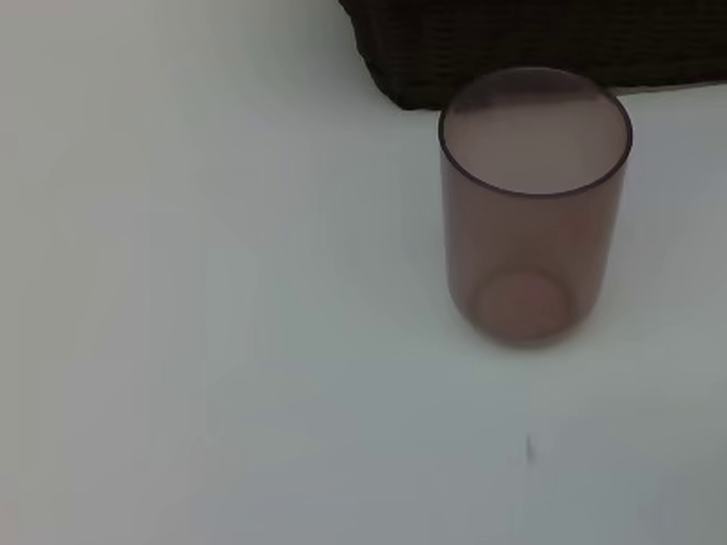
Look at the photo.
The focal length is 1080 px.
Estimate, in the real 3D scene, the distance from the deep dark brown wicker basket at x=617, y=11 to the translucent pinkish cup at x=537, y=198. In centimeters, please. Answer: About 16.5 centimeters, straight-line.
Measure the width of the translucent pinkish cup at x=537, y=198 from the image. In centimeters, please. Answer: roughly 6.1 centimeters
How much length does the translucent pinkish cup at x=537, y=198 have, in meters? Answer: I'd guess 0.106 meters.
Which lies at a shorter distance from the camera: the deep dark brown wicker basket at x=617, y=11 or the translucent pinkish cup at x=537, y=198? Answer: I'd say the translucent pinkish cup.
